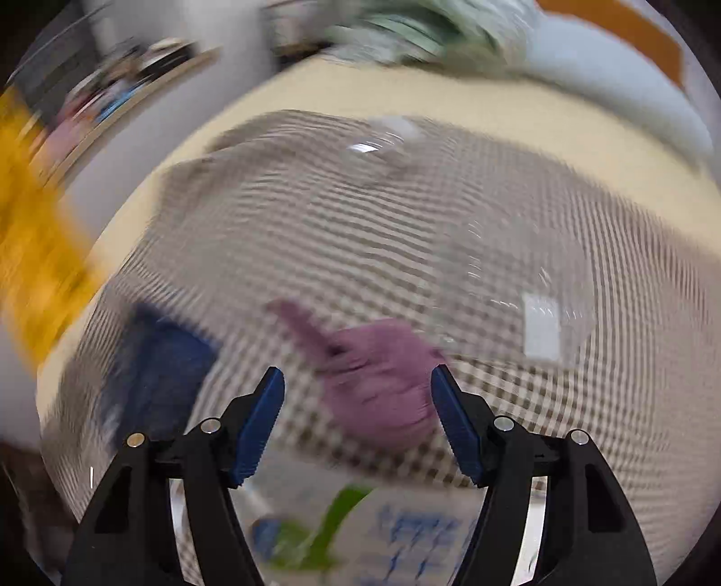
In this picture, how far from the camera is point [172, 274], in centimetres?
Roughly 28.4 cm from the viewpoint.

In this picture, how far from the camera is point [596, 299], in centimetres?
Roughly 22.2 cm from the viewpoint.

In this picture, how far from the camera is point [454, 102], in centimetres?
Roughly 44.6 cm from the viewpoint.

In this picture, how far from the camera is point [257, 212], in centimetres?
Roughly 30.8 cm from the viewpoint.

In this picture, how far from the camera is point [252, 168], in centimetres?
Roughly 34.8 cm from the viewpoint.

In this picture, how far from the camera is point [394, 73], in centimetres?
Roughly 54.7 cm from the viewpoint.

